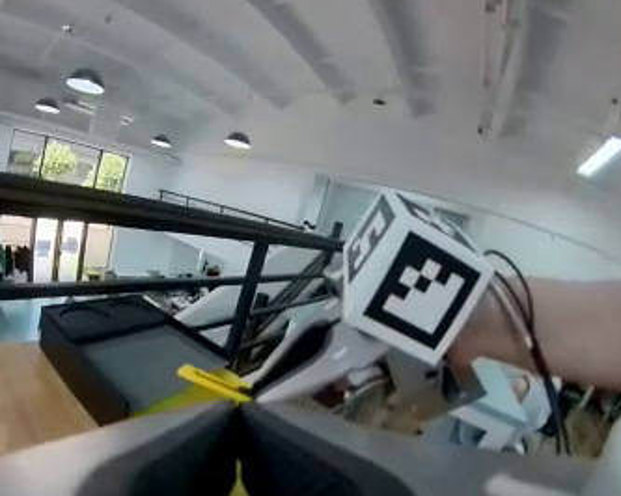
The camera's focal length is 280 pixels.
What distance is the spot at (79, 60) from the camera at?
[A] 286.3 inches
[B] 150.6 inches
B
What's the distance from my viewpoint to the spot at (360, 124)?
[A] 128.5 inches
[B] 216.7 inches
B
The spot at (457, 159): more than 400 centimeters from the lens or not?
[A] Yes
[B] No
A
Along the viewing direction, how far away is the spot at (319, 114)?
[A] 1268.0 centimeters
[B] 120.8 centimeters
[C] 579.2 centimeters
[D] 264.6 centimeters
C
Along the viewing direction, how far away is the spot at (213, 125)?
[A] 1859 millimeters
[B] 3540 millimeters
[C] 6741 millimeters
C
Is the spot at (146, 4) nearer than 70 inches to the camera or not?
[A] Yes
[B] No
B
